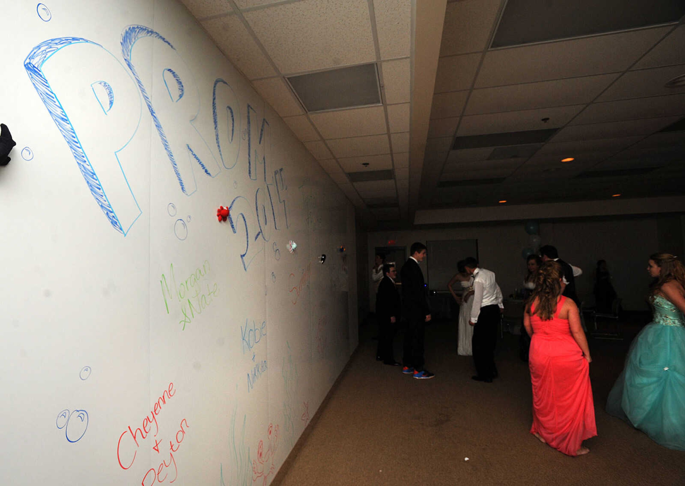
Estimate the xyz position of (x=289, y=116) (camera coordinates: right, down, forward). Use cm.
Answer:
(-41, -98, 268)

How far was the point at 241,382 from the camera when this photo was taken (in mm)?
1801

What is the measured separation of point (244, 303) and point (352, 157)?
2301 millimetres

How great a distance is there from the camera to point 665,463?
2363mm

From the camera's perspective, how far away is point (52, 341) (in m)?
0.84

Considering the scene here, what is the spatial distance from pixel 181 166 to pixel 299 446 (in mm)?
2349

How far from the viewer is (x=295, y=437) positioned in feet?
8.82

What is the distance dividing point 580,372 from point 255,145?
278cm

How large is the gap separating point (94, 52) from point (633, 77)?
3525 mm

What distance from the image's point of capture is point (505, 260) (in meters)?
9.95

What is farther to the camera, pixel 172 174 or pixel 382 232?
pixel 382 232

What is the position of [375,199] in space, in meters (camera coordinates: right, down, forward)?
(0.58, -0.75, 5.97)

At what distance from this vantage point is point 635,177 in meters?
5.96

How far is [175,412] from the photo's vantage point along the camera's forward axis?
4.22 ft

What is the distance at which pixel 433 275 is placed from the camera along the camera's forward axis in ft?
34.2

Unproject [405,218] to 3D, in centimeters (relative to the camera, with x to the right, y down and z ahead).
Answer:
(152, -59, 836)

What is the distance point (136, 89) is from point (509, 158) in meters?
4.67

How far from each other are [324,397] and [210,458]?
2283mm

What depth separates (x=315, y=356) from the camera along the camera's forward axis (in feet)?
10.7

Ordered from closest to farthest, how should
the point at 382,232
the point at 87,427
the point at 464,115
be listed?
the point at 87,427
the point at 464,115
the point at 382,232

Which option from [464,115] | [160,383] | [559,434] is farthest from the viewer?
[464,115]

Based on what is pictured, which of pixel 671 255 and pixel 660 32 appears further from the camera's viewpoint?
pixel 671 255

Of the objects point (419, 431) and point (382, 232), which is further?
point (382, 232)
